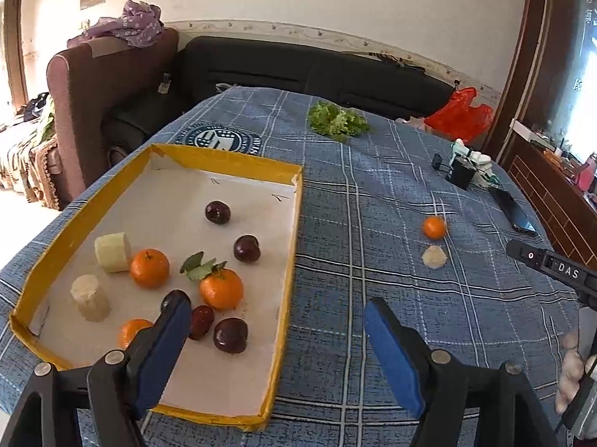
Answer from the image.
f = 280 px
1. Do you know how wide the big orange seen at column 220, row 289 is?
Approx. 36 mm
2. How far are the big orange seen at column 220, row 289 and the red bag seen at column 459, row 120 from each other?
Approx. 1334 mm
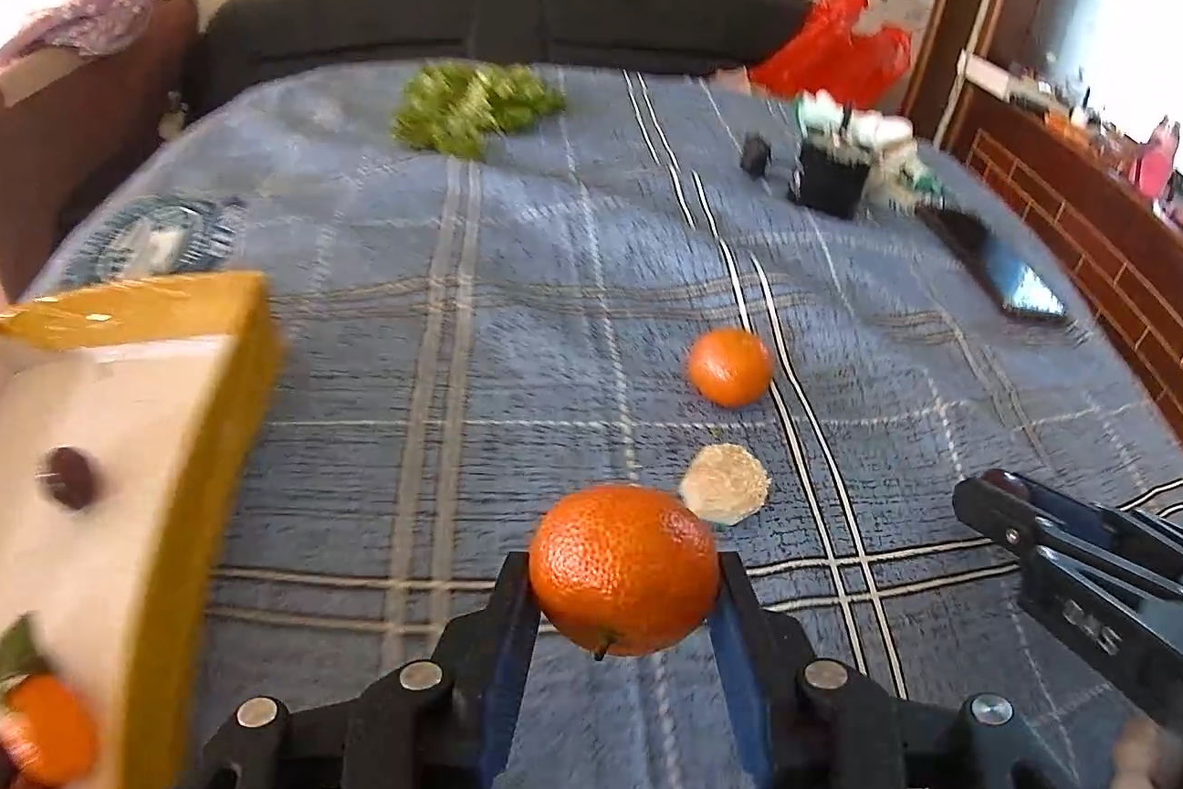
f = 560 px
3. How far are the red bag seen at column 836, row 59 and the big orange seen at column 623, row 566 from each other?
Approx. 1194 mm
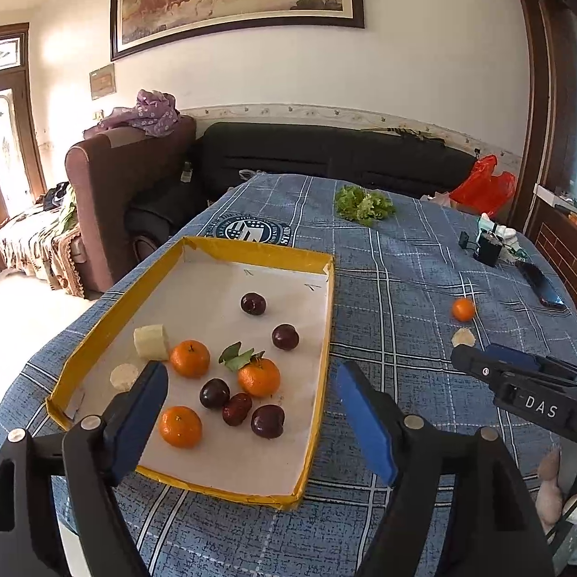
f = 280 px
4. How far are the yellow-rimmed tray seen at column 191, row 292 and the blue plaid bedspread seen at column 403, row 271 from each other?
Approx. 327 mm
